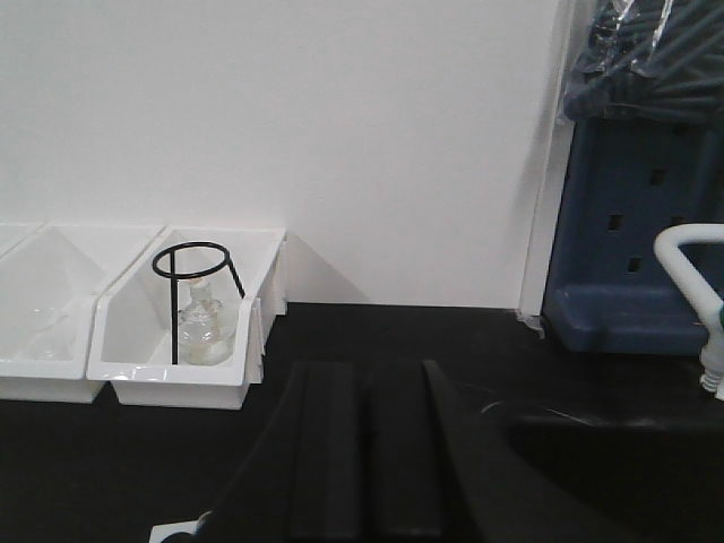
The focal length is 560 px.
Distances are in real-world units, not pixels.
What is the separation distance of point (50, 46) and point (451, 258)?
530mm

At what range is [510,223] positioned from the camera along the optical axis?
2.278 ft

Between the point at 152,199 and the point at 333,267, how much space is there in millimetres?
244

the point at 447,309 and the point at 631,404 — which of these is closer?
the point at 631,404

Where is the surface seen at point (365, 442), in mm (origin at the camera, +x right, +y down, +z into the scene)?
(1, 29, 87)

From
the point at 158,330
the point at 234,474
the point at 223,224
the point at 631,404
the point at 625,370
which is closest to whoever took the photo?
the point at 234,474

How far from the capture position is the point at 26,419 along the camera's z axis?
0.571 m

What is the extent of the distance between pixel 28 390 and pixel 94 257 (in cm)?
20.7

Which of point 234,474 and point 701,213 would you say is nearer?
point 234,474

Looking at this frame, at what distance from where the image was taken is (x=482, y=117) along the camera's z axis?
0.639m

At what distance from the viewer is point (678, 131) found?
1.973ft

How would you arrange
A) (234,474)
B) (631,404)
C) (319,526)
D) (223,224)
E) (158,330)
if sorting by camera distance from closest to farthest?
(319,526) → (234,474) → (631,404) → (158,330) → (223,224)

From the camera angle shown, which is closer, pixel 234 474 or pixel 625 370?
pixel 234 474

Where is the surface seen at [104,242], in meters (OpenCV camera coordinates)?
(-0.333, -0.014, 0.731)

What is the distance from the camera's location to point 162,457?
1.727 ft

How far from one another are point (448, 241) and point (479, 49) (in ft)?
0.755

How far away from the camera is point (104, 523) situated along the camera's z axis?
1.530 feet

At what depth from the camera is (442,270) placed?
72.9 centimetres

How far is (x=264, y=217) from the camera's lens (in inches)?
28.02

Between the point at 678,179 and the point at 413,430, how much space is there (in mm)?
641

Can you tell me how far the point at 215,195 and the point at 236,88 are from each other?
0.136 meters

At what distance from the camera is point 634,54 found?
0.517m

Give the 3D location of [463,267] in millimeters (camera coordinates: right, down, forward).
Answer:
(131, 18, 725)
